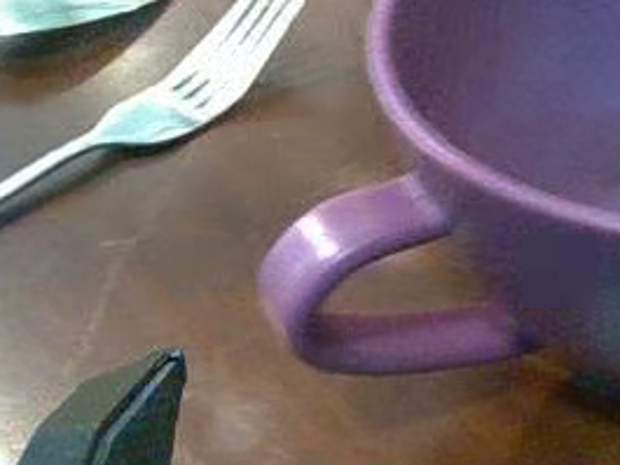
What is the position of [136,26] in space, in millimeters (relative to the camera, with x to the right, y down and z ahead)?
(-49, -59, 277)

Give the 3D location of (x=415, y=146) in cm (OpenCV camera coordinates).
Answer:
(1.4, -1.1, 12.2)

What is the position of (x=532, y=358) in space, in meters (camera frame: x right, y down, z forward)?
(0.041, 0.023, 0.170)

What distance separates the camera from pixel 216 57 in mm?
253

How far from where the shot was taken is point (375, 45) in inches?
5.25

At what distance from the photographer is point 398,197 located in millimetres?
134

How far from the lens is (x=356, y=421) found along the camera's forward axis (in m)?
0.169

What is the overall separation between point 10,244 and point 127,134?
0.129 ft

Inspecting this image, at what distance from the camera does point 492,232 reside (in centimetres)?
12.0

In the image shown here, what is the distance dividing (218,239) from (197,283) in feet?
0.043

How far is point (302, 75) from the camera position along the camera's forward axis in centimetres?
24.7

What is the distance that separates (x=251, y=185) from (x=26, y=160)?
0.062 metres

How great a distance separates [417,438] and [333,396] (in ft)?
0.061

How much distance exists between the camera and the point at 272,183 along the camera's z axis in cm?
22.0

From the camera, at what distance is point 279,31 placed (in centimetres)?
25.7

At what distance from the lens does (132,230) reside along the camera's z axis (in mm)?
218
